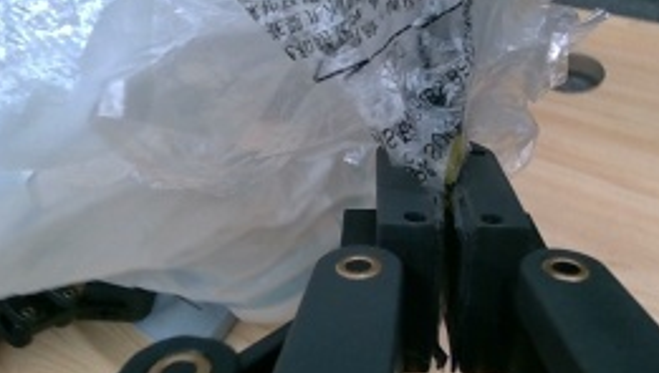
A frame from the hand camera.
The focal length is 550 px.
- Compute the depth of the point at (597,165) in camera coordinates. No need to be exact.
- 34cm
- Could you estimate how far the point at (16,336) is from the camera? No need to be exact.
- 29cm
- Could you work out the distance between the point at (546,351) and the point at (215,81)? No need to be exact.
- 7cm
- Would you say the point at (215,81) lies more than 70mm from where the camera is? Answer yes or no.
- yes
